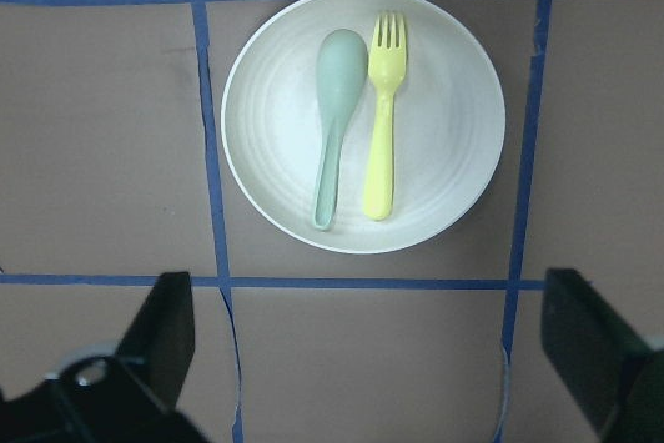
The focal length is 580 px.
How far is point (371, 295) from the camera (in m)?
0.492
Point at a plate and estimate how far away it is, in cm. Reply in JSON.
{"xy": [448, 100], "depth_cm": 43.0}
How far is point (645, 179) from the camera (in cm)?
44.4
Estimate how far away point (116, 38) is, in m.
0.421
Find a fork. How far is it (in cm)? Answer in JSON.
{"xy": [387, 50], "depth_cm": 40.2}
